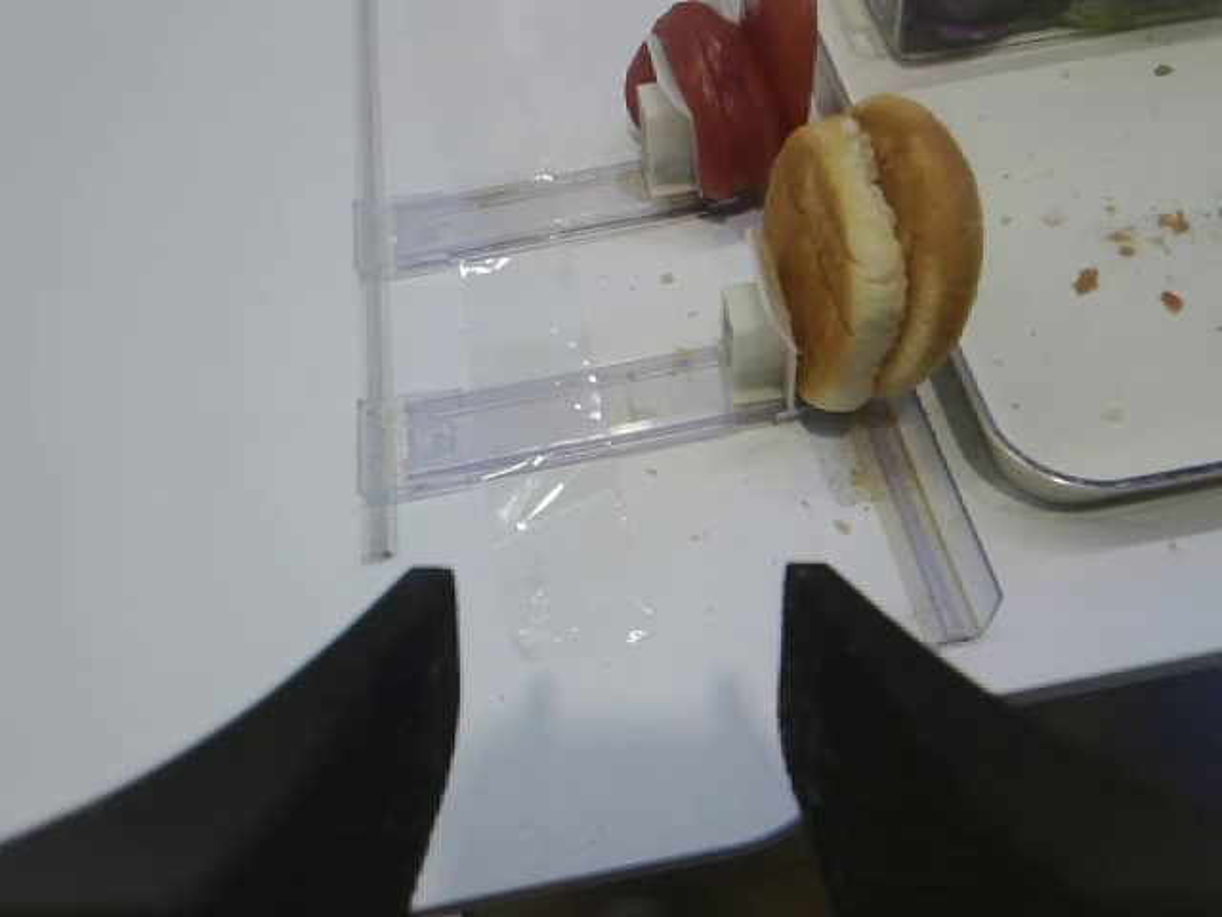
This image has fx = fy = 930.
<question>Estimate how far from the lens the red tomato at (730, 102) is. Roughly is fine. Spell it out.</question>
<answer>thirteen inches</answer>
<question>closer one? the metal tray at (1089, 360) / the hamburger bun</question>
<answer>the hamburger bun</answer>
